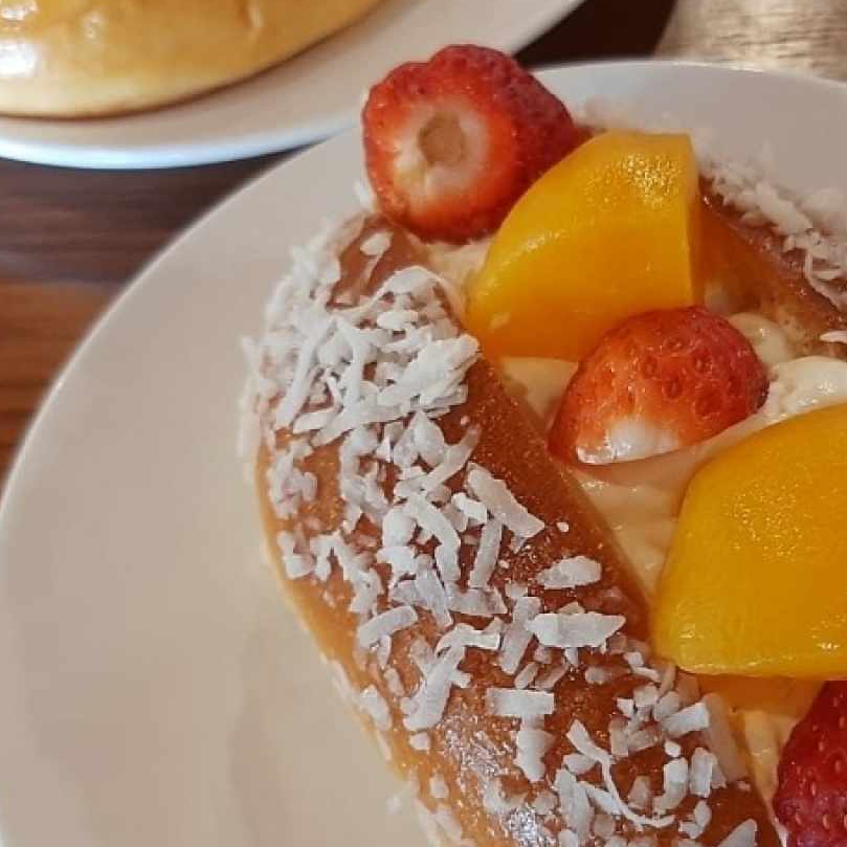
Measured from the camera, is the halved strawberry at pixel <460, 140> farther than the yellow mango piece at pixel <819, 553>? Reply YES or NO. YES
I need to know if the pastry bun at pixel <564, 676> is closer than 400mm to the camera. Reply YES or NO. YES
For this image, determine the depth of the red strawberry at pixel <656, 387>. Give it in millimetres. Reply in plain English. The red strawberry at pixel <656, 387> is at a depth of 251mm.
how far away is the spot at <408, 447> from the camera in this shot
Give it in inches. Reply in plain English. From the lens, the spot at <408, 447> is about 10.4in away.
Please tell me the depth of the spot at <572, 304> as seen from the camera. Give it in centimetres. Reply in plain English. From where the picture was taken, the spot at <572, 304> is about 26.4cm away.
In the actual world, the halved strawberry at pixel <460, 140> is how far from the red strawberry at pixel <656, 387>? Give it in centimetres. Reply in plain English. The halved strawberry at pixel <460, 140> and the red strawberry at pixel <656, 387> sit about 5.1cm from each other.
